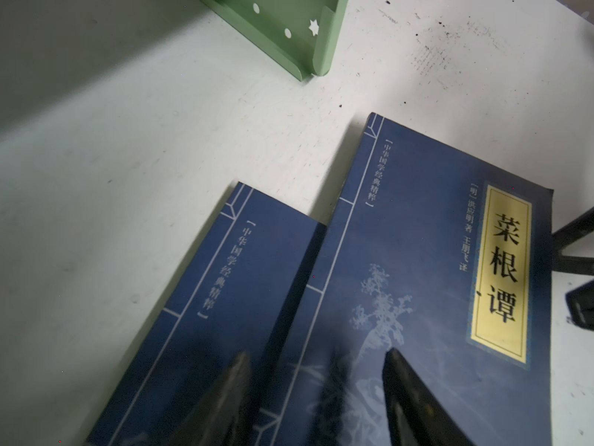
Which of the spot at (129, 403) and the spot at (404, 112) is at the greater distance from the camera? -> the spot at (404, 112)
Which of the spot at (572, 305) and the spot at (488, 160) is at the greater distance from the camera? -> the spot at (488, 160)
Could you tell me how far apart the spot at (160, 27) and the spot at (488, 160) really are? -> about 26.4 cm
